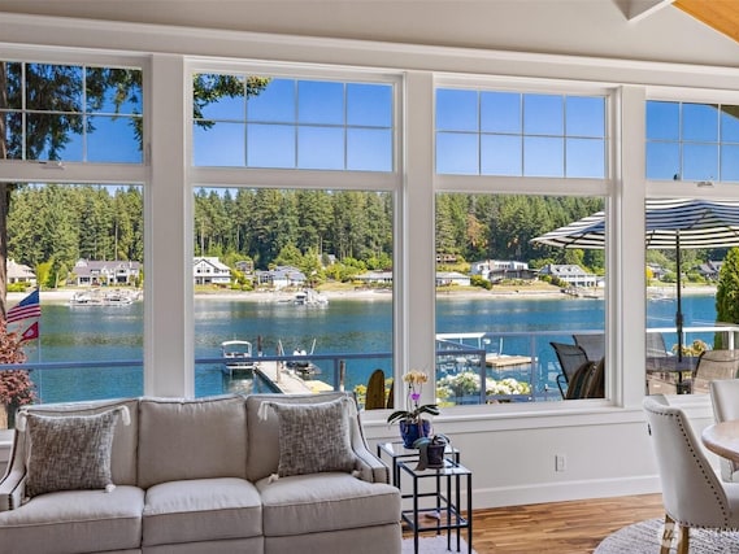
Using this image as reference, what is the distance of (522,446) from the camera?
497 centimetres

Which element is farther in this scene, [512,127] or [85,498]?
[512,127]

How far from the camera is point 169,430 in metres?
4.00

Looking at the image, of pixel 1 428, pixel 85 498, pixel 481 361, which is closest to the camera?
pixel 85 498

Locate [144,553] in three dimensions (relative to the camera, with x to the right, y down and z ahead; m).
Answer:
(-1.01, 1.24, 3.41)

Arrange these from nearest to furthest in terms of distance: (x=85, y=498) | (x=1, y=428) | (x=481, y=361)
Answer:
(x=85, y=498)
(x=1, y=428)
(x=481, y=361)

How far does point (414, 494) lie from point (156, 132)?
249 centimetres

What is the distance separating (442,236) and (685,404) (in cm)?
213

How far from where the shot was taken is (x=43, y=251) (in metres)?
4.36

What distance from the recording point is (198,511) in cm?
347

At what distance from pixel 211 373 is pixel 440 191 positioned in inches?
73.2

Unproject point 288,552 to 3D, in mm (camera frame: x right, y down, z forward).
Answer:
(-378, 1293, 3564)

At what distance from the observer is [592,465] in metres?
5.12

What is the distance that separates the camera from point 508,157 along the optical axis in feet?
16.7

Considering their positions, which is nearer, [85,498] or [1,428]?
[85,498]

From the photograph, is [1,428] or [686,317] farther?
[686,317]

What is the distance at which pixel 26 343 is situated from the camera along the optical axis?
433 cm

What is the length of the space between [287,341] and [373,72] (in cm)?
178

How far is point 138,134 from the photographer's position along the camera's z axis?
4466 millimetres

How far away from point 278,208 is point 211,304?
0.72 meters

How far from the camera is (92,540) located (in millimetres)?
3338

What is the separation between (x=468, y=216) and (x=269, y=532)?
2.46 metres

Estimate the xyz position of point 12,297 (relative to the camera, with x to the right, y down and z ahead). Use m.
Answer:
(-2.04, 0.12, 4.31)
